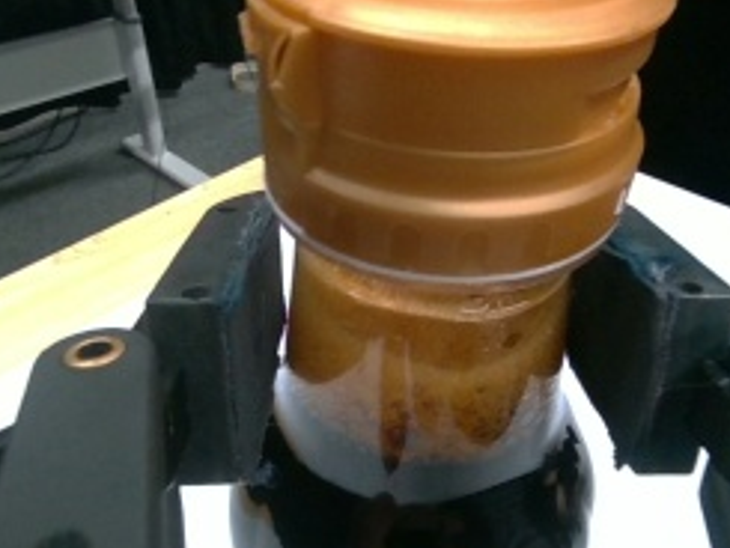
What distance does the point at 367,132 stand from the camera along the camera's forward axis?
64mm

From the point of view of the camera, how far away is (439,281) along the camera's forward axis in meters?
0.07

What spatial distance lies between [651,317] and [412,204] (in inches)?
1.35

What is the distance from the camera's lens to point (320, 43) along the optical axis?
2.40 inches

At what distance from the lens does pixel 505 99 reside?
2.37 inches

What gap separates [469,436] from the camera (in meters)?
0.08

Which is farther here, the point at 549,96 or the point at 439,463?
the point at 439,463

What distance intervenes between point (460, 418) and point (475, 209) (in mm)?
30

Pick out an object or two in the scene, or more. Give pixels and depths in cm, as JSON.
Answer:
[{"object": "bottle", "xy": [427, 358], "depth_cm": 7.8}]

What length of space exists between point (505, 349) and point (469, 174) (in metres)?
0.03

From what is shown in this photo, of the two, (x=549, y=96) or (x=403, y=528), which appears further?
(x=403, y=528)

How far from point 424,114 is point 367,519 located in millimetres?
55

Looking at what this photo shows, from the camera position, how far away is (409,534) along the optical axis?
0.09 meters

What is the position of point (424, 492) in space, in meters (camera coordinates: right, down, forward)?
(0.008, 0.029, 0.086)

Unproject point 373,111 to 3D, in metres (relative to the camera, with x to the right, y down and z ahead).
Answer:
(0.001, -0.016, 0.062)

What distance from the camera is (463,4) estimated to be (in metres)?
0.06

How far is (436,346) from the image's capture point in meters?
0.08
